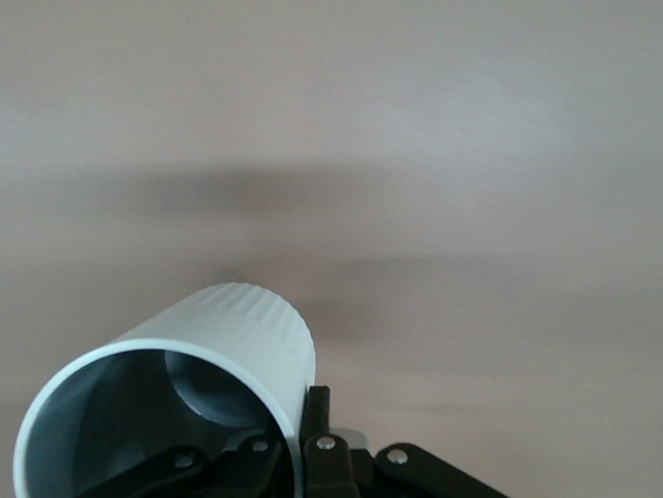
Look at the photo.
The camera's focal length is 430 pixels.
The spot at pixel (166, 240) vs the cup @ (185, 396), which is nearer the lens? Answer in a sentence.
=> When the spot at pixel (166, 240) and the cup @ (185, 396) are compared by distance to the camera, the closer is the cup @ (185, 396).
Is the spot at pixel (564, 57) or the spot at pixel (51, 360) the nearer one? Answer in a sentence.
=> Of the spot at pixel (564, 57) and the spot at pixel (51, 360), the camera is closer to the spot at pixel (564, 57).
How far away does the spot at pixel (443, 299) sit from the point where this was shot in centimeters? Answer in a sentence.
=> The camera sees the spot at pixel (443, 299) at a depth of 24.2 cm.
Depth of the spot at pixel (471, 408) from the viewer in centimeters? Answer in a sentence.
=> The distance between the lens and the spot at pixel (471, 408) is 25.6 cm.
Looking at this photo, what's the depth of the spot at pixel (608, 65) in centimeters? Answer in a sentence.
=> The estimated depth of the spot at pixel (608, 65) from the camera is 21.1 cm.
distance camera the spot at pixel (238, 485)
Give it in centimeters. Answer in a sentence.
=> The camera is separated from the spot at pixel (238, 485) by 9.3 cm.
